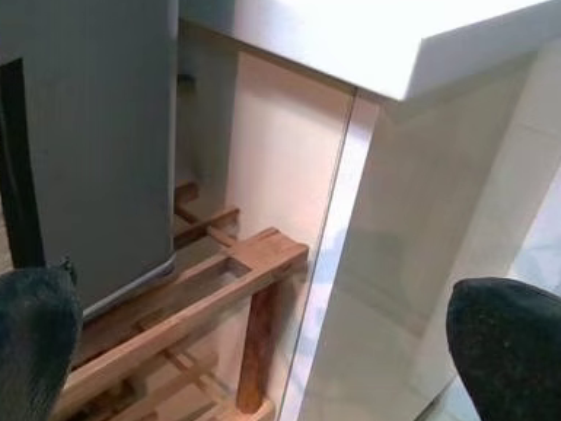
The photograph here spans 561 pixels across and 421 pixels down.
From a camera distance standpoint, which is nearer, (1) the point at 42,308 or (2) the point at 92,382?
(1) the point at 42,308

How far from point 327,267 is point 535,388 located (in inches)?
14.76

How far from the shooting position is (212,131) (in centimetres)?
47.9

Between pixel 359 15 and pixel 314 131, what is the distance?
0.091 meters

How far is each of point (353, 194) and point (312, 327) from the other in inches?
5.38

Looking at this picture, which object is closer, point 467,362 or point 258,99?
point 467,362

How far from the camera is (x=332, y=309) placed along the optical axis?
1.594 feet

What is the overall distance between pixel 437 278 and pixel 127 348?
0.431 metres

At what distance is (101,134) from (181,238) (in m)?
0.183

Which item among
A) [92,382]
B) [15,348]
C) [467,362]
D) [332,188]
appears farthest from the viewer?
[332,188]

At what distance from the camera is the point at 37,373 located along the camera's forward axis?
0.079 m

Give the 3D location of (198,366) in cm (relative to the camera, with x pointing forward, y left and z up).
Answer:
(58.0, 8.2, -15.7)

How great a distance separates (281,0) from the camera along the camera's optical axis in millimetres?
371

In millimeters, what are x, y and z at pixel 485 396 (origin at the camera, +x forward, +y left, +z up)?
(93, -32, -29)

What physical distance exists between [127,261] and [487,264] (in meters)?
0.606

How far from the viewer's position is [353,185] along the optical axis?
0.411 metres

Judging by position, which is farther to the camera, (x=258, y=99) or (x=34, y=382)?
(x=258, y=99)

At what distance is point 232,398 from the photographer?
22.60 inches

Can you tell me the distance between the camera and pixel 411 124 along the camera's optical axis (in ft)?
1.357

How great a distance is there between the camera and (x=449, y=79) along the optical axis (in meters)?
0.372

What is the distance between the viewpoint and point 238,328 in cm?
53.3

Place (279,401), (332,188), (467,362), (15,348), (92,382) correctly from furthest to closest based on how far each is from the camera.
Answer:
(279,401), (332,188), (92,382), (467,362), (15,348)

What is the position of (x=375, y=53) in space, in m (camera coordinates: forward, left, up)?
(0.342, -0.052, 0.088)
